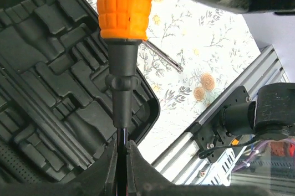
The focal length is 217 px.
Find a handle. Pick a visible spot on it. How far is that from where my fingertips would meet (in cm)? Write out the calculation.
Where the fingertips would meet: at (121, 144), depth: about 14.9 cm
Handle: at (123, 10), depth: about 8.5 cm
Forward = object depth - fingertip depth = 8.5 - 14.9 = -6.4 cm
Right of the fingertips: about 0.2 cm
Down from the fingertips: about -6.1 cm
Straight-line distance = sqrt(forward^2 + right^2 + down^2) = sqrt((-6.4)^2 + 0.2^2 + (-6.1)^2) = 8.8 cm
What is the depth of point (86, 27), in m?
0.314
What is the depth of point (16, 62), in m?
0.259
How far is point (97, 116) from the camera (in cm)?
30.0
